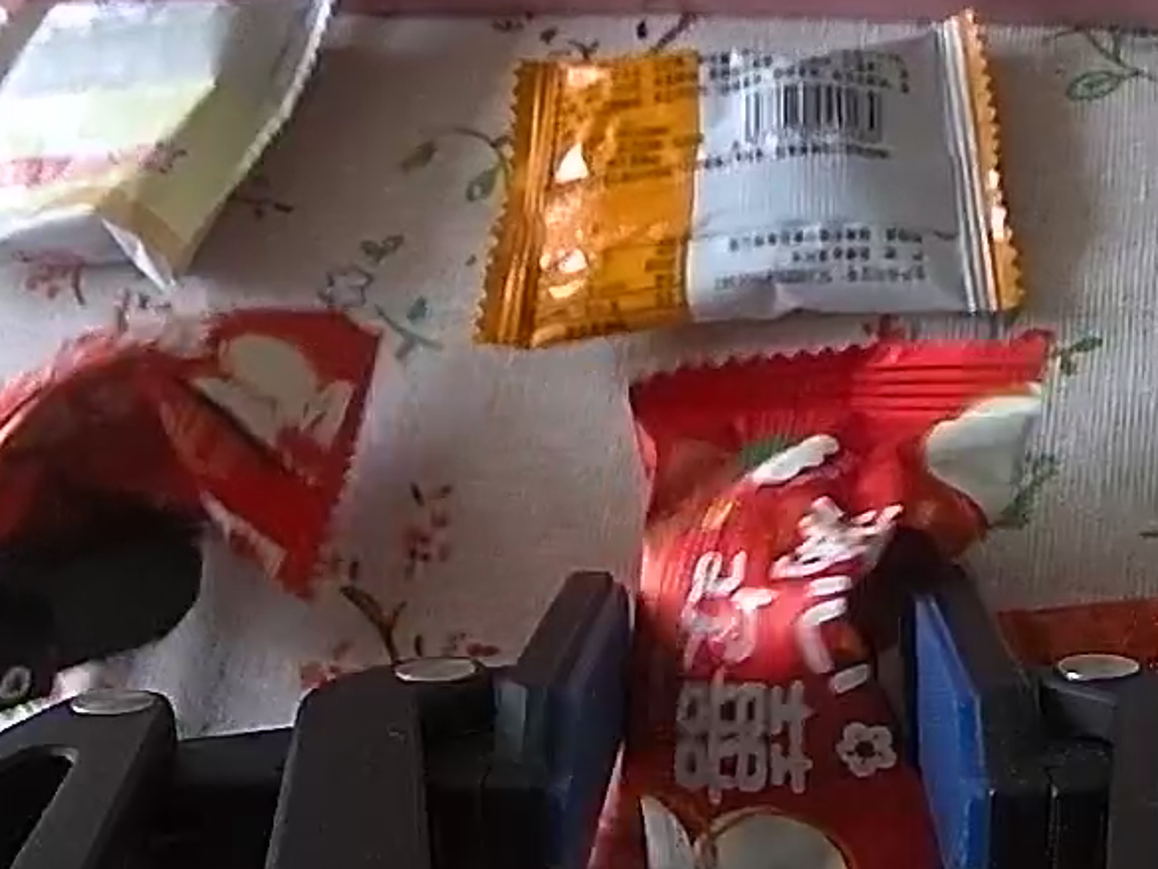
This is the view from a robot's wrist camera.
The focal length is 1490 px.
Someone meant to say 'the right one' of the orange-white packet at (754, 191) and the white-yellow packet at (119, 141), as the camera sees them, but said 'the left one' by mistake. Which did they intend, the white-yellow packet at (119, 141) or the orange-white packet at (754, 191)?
the orange-white packet
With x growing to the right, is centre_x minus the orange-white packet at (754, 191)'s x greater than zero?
no
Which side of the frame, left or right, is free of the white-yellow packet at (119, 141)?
right
